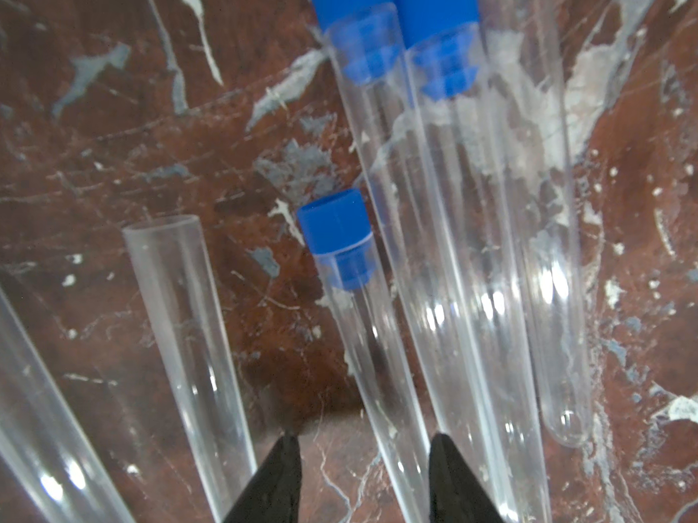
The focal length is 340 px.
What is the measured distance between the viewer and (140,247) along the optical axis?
86 mm

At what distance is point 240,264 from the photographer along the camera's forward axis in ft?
0.291

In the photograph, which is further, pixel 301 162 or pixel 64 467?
pixel 64 467

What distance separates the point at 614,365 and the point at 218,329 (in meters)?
0.121

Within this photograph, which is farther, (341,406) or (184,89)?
(341,406)

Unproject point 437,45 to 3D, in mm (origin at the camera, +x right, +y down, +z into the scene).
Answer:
(18, -40, 66)

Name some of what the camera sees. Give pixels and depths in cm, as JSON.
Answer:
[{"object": "worktop", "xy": [40, 93], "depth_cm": 7.6}]

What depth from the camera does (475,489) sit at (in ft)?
0.233

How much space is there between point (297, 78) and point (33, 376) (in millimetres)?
102

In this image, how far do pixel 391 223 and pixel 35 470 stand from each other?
0.412 ft

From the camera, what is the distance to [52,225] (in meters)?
0.084

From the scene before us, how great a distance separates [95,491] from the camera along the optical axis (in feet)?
0.352

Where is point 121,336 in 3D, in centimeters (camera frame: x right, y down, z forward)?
(-6.1, 1.9, 9.3)

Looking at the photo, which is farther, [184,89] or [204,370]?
[204,370]

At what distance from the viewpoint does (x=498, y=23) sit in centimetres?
7.3

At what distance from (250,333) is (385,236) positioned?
45 millimetres

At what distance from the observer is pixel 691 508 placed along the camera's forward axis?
12.5 cm

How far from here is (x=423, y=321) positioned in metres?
0.094
